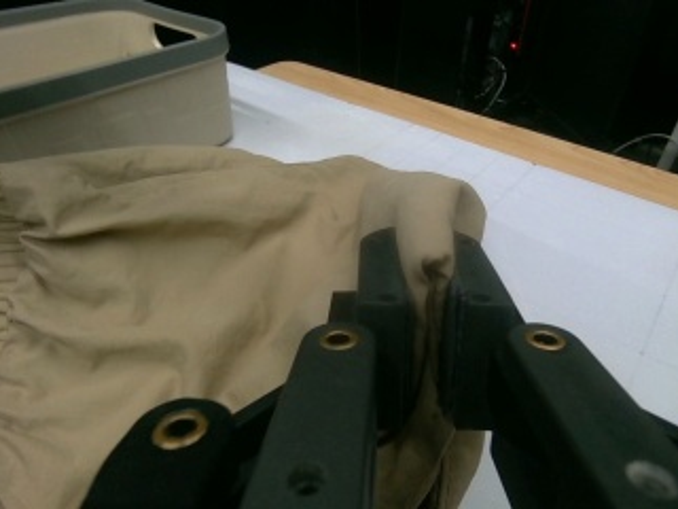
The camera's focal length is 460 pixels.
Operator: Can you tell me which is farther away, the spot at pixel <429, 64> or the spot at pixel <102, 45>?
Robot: The spot at pixel <429, 64>
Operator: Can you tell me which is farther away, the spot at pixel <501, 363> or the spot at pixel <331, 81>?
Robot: The spot at pixel <331, 81>
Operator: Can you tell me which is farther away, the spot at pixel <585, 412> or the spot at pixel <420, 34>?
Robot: The spot at pixel <420, 34>
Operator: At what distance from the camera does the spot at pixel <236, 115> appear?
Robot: ~45.4 cm
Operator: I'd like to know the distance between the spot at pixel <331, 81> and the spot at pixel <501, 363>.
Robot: ~54.8 cm
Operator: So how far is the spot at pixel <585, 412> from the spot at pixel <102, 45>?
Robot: ~53.7 cm
